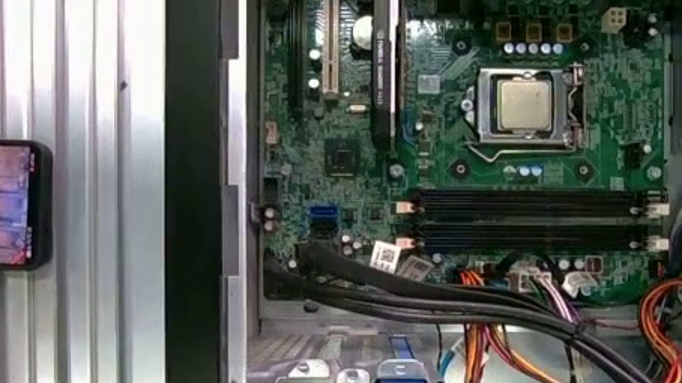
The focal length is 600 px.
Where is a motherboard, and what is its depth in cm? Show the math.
Position in the image: (467, 53)
Edge pixels: (262, 101), (666, 101)
Span in pixels = 666 - 262 = 404 px
Actual span: about 24.6 cm
Distance from the camera = focal length * actual span / span in pixels = 600 * 24.6 / 404 = 36.5 cm
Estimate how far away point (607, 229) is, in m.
0.35
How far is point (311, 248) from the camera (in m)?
0.30
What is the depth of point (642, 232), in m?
0.35
